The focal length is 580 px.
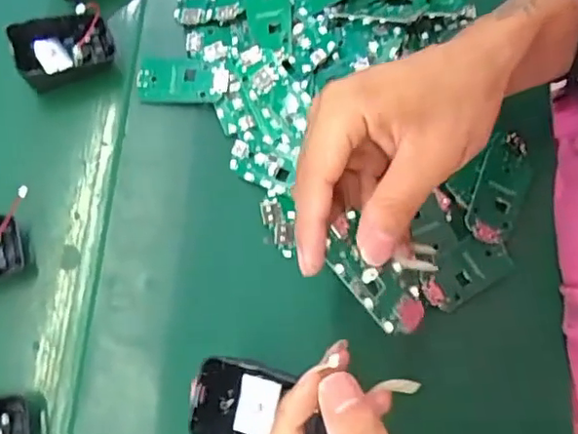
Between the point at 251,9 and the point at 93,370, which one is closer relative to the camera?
the point at 93,370

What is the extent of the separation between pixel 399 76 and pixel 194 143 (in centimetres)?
15.8

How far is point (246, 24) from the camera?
0.405 meters

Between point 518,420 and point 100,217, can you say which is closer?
point 100,217

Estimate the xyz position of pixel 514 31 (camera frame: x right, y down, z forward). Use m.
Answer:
(0.109, -0.093, 0.296)

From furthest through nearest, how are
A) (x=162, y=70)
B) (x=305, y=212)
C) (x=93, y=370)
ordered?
1. (x=162, y=70)
2. (x=93, y=370)
3. (x=305, y=212)

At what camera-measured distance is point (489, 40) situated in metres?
0.292

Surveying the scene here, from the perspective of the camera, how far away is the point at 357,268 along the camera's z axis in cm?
28.3

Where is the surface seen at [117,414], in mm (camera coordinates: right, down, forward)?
(-107, 120, 350)

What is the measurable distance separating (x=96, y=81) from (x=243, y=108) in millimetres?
108

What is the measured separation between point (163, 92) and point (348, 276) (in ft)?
0.640

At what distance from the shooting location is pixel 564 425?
0.400 meters

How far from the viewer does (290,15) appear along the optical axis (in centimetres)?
39.7

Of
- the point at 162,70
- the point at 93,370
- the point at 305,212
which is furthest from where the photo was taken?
the point at 162,70

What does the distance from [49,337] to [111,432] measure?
70 mm

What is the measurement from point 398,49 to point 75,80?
22.3cm

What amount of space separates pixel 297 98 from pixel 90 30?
6.29 inches

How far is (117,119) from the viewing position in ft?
1.268

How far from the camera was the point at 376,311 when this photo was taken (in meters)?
0.290

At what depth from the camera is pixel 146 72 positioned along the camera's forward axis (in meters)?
0.387

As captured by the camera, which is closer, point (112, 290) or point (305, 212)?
point (305, 212)

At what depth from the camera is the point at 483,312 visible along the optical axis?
1.398 ft

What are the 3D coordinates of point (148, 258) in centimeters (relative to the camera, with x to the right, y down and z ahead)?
(-9.1, 2.6, 35.8)
